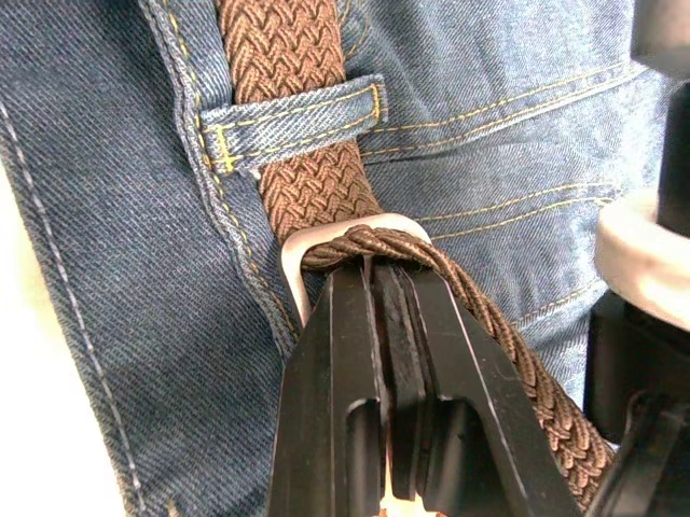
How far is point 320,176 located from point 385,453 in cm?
6.3

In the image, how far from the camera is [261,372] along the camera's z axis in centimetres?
9.4

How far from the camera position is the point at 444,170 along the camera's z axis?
129 mm

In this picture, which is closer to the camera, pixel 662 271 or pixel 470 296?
pixel 662 271

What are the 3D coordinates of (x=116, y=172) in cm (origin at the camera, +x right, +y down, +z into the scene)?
(-4.7, -1.8, 8.6)

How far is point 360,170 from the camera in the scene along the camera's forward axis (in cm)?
10.7

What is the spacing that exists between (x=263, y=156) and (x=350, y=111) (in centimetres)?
2.6

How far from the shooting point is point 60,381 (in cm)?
8.4

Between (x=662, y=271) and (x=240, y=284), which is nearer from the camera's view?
(x=662, y=271)

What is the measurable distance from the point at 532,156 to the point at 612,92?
0.072 meters

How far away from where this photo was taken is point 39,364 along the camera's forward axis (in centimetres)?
8.3

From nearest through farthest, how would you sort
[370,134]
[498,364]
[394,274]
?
[498,364] < [394,274] < [370,134]

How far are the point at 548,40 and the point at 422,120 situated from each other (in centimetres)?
7.9

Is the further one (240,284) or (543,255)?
(543,255)

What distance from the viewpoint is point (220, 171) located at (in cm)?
9.1

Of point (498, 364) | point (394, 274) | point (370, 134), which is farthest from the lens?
point (370, 134)

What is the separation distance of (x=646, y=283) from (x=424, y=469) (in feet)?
0.152

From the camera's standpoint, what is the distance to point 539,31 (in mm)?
156

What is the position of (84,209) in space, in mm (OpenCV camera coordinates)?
(-52, -10, 82)

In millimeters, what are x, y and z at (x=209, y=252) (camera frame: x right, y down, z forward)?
(-30, -1, 93)

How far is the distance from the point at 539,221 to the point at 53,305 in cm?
14.2

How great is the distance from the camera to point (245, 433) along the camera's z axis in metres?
0.090

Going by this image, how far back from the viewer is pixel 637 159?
0.190 m
